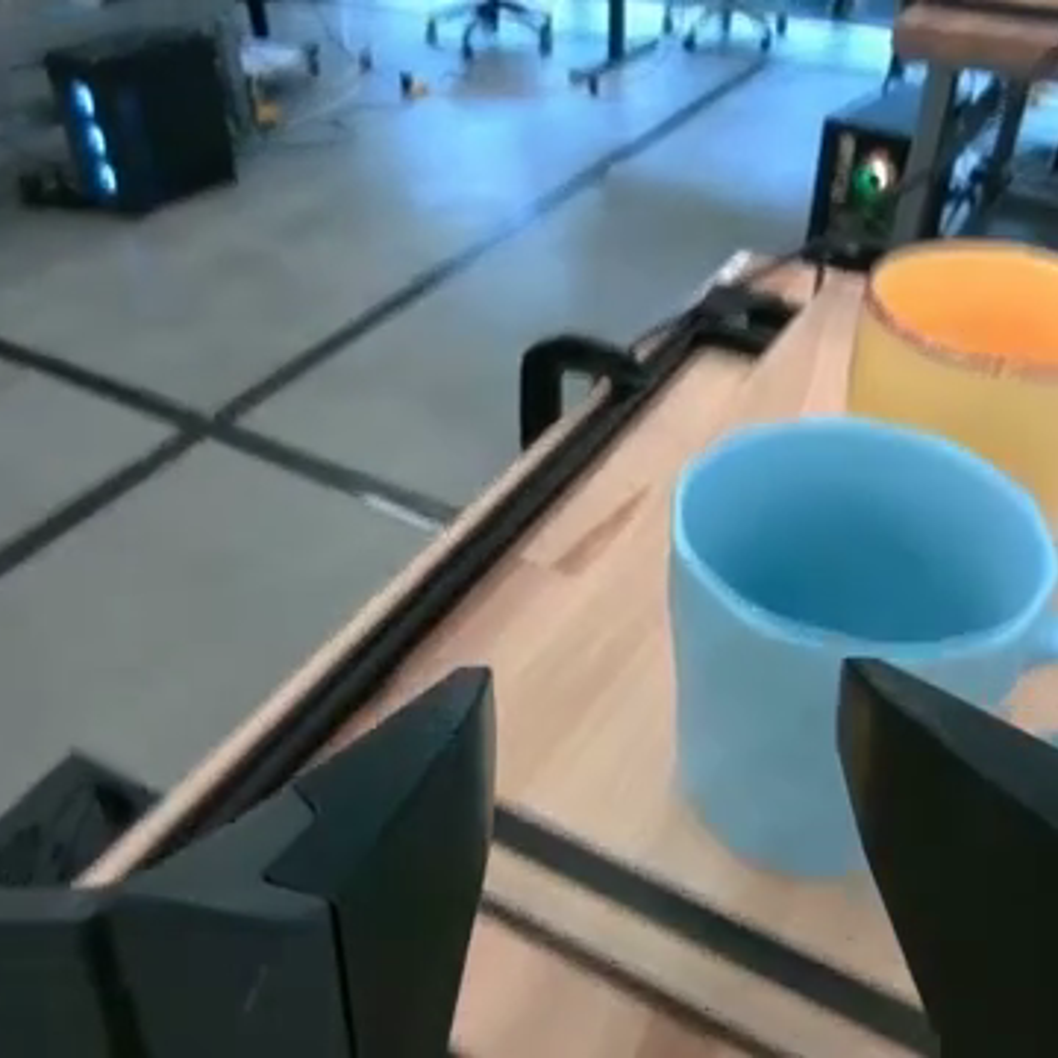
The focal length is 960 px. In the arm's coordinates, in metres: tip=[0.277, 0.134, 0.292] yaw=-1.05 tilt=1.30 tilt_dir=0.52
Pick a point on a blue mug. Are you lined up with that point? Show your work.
Blue mug: pixel (868, 548)
Spot straight below the gripper: below the image
Error right in the image ≈ 0.069 m
Error up in the image ≈ 0.129 m
Image right, in the arm's axes = (cos(yaw), sin(yaw)) = (cos(-1.05), sin(-1.05)) = (0.498, -0.867)
Image up, in the arm's axes = (-sin(yaw), cos(yaw)) = (0.867, 0.498)
Move = error right * image right + error up * image up = 0.069 * (0.498, -0.867) + 0.129 * (0.867, 0.498) = (0.146, 0.004) m
New position = tip + move = (0.277, 0.134) + (0.146, 0.004) = (0.423, 0.138) m
Distance to move = sqrt(0.146^2 + 0.004^2) = 0.146 m
Lined up (within 0.02 m)? 0.146 >= 0.02, so no
